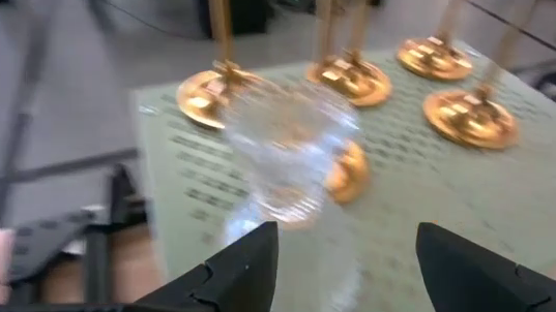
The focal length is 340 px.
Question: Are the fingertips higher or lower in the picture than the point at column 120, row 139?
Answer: lower

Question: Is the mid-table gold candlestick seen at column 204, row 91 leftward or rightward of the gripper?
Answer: left

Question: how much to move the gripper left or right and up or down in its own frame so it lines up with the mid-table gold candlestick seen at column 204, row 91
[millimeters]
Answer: 90 to the left, 32 up

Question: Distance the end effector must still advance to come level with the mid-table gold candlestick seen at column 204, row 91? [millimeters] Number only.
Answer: 143

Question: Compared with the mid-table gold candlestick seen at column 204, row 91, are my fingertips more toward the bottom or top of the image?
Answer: bottom

